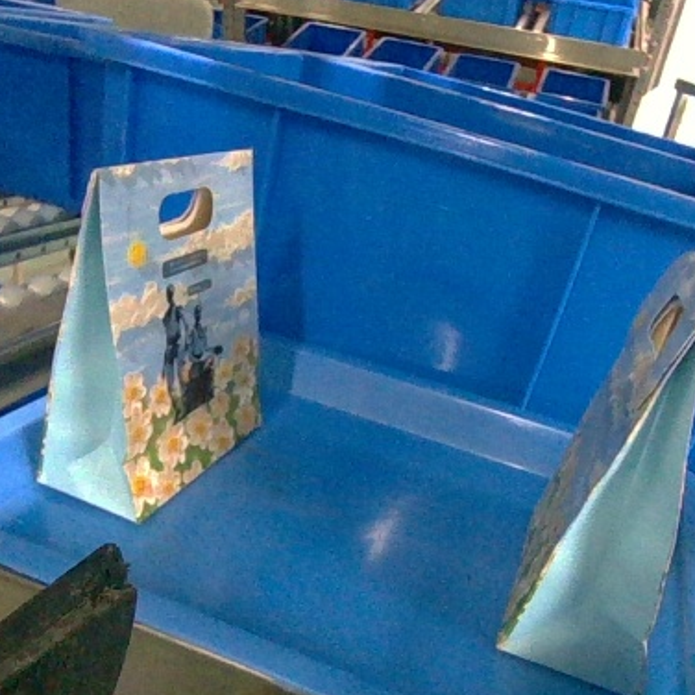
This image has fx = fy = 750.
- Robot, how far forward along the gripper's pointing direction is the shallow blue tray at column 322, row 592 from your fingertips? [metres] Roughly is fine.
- About 0.16 metres along the axis.
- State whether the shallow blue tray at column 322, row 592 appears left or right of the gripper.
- Easy: left.
